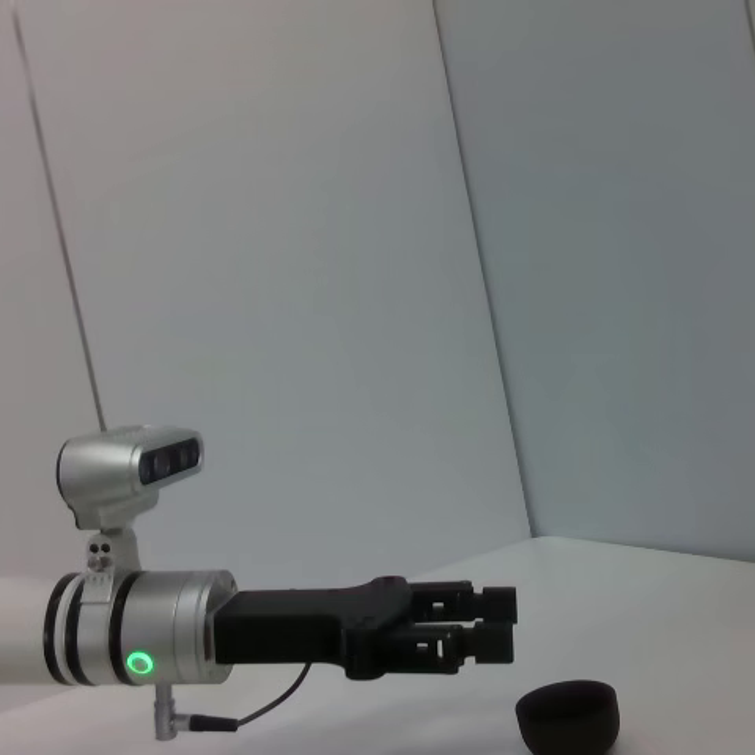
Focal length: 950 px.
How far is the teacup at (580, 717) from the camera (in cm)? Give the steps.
Physical size ≈ 5.0 cm
Endpoints: (518, 717), (620, 717)
Apparent size = 620 − 518 = 102 px
Depth = focal length × physical size / apparent size = 950 × 5.0 / 102 = 46.6 cm
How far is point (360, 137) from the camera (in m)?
0.93
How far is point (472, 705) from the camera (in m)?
0.57
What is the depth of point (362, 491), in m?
0.91
